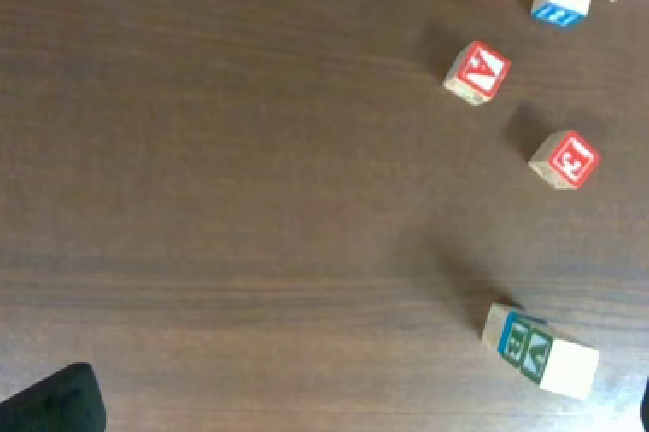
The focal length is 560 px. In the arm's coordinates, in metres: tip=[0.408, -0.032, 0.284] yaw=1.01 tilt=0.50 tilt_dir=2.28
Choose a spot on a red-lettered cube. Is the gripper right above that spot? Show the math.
Red-lettered cube: pixel (480, 69)
Going straight down, the gripper lands at: (309, 252)
Error right in the picture: about 0.112 m
Error up in the picture: about 0.125 m
Picture right, in the arm's axes = (cos(yaw), sin(yaw)) = (cos(1.01), sin(1.01)) = (0.532, 0.847)
Picture up, in the arm's axes = (-sin(yaw), cos(yaw)) = (-0.847, 0.532)
Move = error right * picture right + error up * picture up = 0.112 * (0.532, 0.847) + 0.125 * (-0.847, 0.532) = (-0.046, 0.161) m
Target = tip + move = (0.408, -0.032) + (-0.046, 0.161) = (0.362, 0.129) m
Length of the move = sqrt((-0.046)^2 + 0.161^2) = 0.167 m
Lined up (within 0.02 m)? 0.167 >= 0.02, so no
